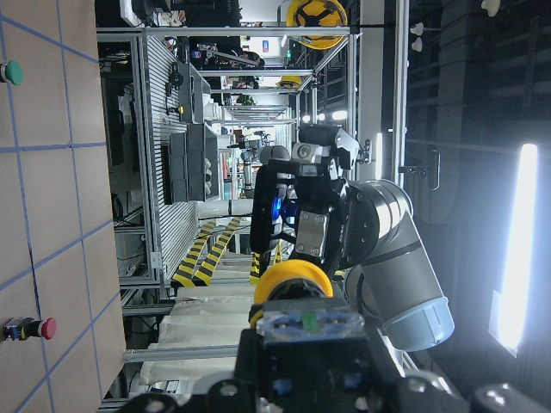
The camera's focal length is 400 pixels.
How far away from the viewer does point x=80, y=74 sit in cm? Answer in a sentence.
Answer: Judging by eye, point x=80, y=74 is 107.3 cm from the camera.
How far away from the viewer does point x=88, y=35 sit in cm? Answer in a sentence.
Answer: Judging by eye, point x=88, y=35 is 112.6 cm from the camera.
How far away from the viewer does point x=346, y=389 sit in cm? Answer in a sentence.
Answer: Judging by eye, point x=346, y=389 is 12.8 cm from the camera.
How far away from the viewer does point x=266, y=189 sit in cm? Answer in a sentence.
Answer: Judging by eye, point x=266, y=189 is 36.7 cm from the camera.
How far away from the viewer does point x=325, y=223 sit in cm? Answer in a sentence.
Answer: Judging by eye, point x=325, y=223 is 28.1 cm from the camera.
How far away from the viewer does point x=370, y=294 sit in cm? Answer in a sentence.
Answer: Judging by eye, point x=370, y=294 is 46.6 cm from the camera.
